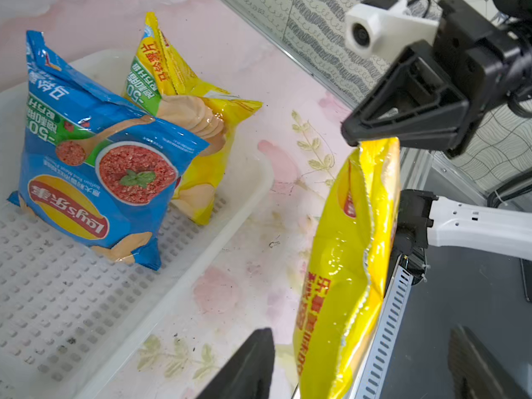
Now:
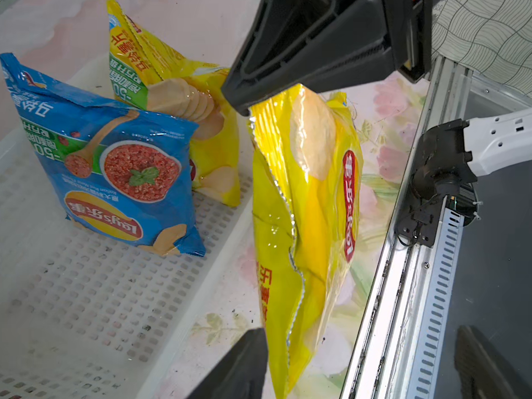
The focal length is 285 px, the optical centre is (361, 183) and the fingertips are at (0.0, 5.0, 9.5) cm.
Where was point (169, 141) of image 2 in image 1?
[177, 152]
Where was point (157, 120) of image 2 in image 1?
[171, 131]
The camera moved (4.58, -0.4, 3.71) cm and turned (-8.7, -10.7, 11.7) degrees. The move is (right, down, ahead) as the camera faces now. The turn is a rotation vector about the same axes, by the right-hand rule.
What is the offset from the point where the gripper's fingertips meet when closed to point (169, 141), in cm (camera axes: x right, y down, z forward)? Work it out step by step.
Match in image 1: (177, 152)
Lens distortion: small
Without the rotation = (177, 152) rotated by (8.7, 10.7, -11.7) degrees = (236, 143)
Parallax in x = 236 - 169 = 67 px
Pixels from centre = 236 - 361 = -125 px
Depth = (focal length * move right - pixels from centre * move ahead) / parallax = (285 * 4.58 - (-125) * 3.71) / 67 = (1305.3 - (-463.75)) / 67 = 1769.05 / 67 = 26.4 cm
Right of the camera ≈ -17.8 cm
Down from the camera ≈ -3.7 cm
Offset = (right, down, depth) - fingertips = (-17.8, -3.7, 26.4) - (0.0, 5.0, 9.5) = (-17.8, -8.7, 16.9) cm
Would the fingertips close on that exact spot? no
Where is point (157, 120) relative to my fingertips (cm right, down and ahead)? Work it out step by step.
Match in image 1: (171, 131)
Lens distortion: small
Without the rotation = (171, 131) rotated by (8.7, 10.7, -11.7) degrees = (226, 125)
Parallax in x = 226 - 157 = 69 px
Pixels from centre = 226 - 361 = -135 px
Depth = (focal length * move right - pixels from centre * move ahead) / parallax = (285 * 4.58 - (-135) * 3.71) / 69 = (1305.3 - (-500.85)) / 69 = 1806.15 / 69 = 26.2 cm
Right of the camera ≈ -18.8 cm
Down from the camera ≈ -5.4 cm
Offset = (right, down, depth) - fingertips = (-18.8, -5.4, 26.2) - (0.0, 5.0, 9.5) = (-18.8, -10.4, 16.7) cm
Would the fingertips close on that exact spot? no
